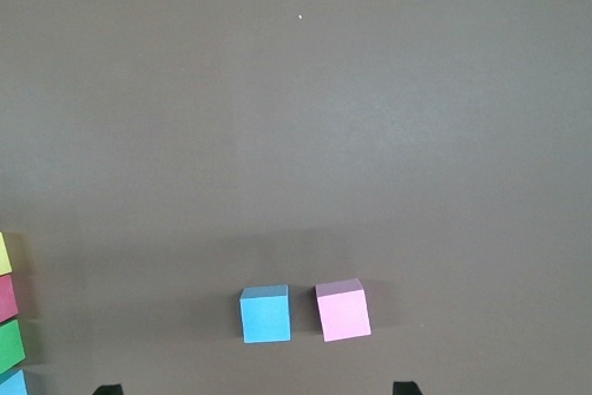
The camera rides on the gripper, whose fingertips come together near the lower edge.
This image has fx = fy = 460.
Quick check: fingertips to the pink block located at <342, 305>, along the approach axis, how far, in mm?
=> 411 mm
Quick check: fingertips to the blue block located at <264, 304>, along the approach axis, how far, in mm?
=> 416 mm
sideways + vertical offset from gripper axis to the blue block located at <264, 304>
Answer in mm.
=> 17 mm to the left, then 92 mm down
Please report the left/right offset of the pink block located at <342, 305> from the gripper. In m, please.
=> 0.082 m to the right
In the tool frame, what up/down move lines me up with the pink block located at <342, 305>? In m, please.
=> 0.092 m down
